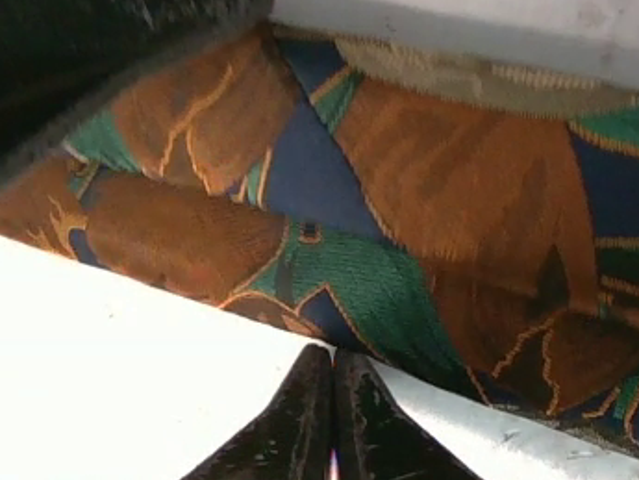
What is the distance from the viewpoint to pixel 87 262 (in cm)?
16.8

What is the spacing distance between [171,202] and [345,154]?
0.142ft

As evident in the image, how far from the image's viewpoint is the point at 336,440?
0.11 m

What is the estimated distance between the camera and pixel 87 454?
0.662 feet

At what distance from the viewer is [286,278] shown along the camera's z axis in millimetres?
141

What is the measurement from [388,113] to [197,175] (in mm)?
37

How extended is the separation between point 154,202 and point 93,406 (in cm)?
6.7

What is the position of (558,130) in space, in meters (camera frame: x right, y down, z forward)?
(0.032, -0.015, 0.108)

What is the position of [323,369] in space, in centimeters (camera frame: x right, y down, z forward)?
(0.1, 2.1, 12.7)

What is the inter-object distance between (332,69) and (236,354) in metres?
0.07

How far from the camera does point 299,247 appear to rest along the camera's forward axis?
0.451ft

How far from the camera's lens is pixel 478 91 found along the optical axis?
4.49 inches

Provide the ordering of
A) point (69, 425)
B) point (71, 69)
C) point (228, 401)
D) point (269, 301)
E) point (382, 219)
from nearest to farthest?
1. point (71, 69)
2. point (382, 219)
3. point (269, 301)
4. point (228, 401)
5. point (69, 425)

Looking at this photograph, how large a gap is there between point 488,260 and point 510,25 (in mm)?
34

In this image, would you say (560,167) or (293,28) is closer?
(560,167)

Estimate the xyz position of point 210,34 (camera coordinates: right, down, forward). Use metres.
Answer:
(-0.016, -0.030, 0.117)

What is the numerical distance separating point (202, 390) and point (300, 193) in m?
0.06

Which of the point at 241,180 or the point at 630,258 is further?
the point at 241,180

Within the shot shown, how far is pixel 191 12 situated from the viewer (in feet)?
0.37

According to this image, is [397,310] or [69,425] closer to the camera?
[397,310]

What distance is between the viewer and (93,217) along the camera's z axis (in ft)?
0.53

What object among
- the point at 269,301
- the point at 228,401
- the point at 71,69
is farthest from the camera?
the point at 228,401

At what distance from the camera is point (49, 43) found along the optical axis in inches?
3.78
